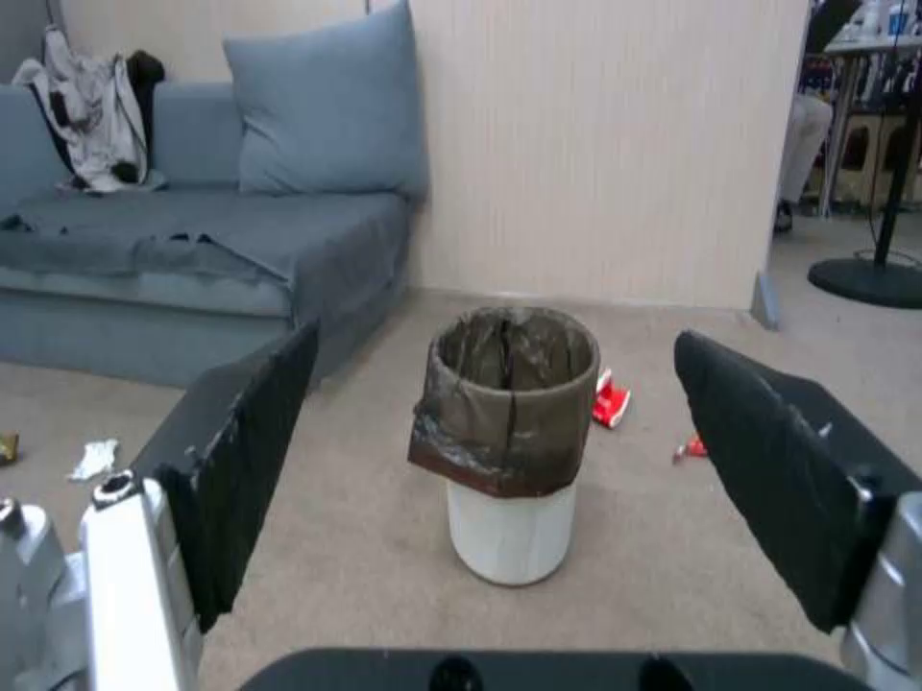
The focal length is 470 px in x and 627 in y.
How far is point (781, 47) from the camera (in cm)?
133.9
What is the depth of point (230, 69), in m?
1.59
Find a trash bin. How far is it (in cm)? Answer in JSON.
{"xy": [504, 411], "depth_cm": 58.0}
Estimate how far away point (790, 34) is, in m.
1.33
